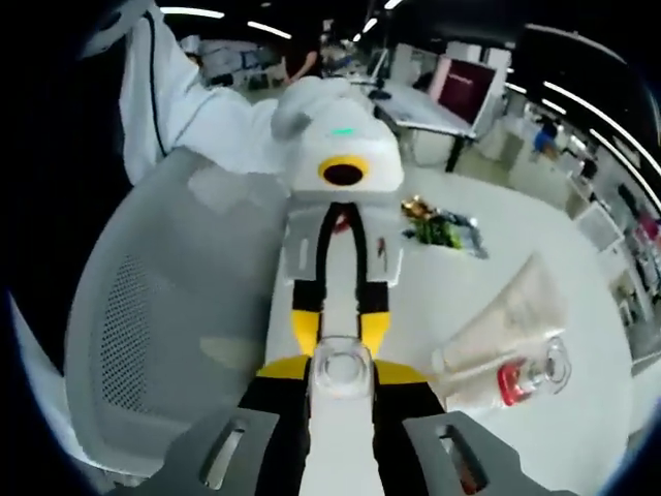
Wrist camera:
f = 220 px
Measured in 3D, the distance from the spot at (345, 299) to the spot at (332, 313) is 2.8 cm.
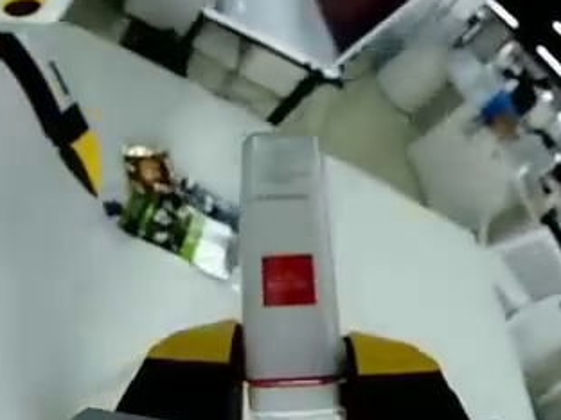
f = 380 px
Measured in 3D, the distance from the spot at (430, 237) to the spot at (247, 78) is 143.4 cm.
